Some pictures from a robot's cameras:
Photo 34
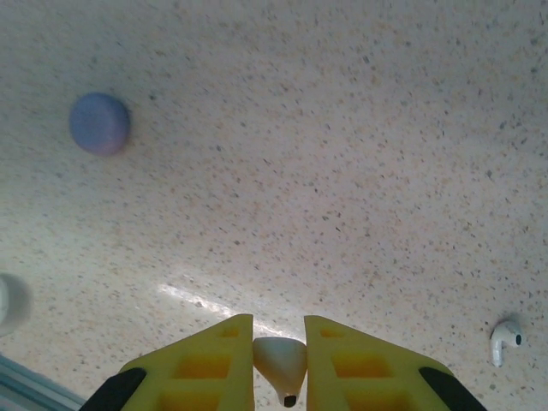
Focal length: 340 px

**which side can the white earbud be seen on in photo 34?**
Right

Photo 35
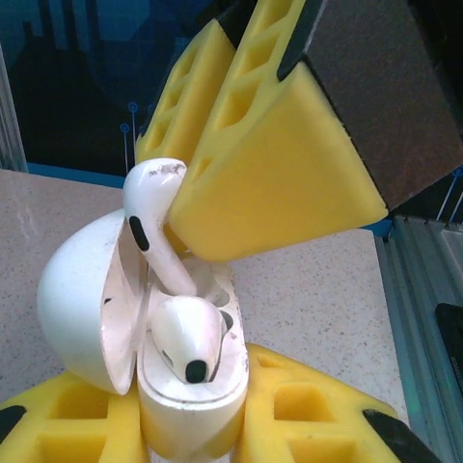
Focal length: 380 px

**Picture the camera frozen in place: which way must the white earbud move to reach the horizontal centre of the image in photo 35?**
Right

